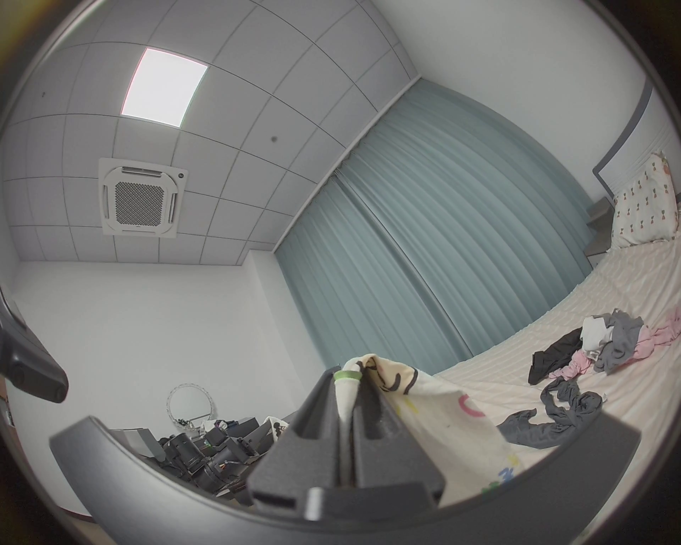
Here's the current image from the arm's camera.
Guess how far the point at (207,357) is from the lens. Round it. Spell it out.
one hundred seventy-six centimetres
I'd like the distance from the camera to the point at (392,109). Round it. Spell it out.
one hundred seventy-one centimetres
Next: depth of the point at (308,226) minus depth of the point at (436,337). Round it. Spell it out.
one hundred six centimetres
